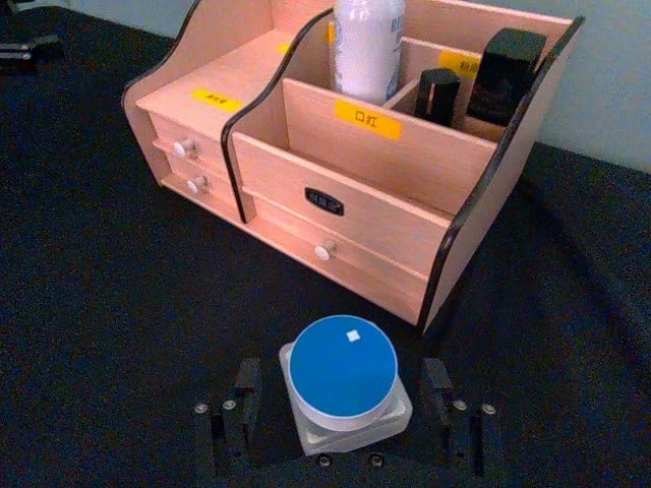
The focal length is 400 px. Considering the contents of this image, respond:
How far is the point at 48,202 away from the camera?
0.369m

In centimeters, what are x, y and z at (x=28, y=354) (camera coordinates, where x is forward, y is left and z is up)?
(26.7, 19.8, -7.4)

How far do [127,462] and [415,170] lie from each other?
0.247 meters

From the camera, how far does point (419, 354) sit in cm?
25.6

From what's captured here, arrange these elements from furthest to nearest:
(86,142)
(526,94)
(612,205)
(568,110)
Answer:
1. (86,142)
2. (568,110)
3. (612,205)
4. (526,94)

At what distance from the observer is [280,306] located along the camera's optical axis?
28.5 centimetres

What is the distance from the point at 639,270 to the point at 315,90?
26.8 cm

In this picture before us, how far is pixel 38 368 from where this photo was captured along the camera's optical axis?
261mm

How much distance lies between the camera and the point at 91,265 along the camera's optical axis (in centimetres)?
31.7

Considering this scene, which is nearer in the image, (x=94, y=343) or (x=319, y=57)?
(x=94, y=343)

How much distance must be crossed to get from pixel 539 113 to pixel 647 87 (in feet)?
0.482

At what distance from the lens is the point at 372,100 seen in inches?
10.84

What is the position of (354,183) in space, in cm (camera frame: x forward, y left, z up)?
(23.2, -1.8, 3.5)

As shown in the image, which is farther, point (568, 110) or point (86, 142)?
point (86, 142)

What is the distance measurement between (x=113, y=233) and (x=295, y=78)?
0.200 metres

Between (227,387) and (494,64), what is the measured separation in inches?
9.59

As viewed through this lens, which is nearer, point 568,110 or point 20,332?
point 20,332

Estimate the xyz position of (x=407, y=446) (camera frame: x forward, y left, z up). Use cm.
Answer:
(22.2, -4.7, -11.3)

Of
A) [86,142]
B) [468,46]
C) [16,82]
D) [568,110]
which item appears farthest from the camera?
[16,82]

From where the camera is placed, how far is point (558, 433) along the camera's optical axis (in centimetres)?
22.1

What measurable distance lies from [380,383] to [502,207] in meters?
0.228

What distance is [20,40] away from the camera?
2.079ft

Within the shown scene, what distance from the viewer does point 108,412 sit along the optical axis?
0.788ft
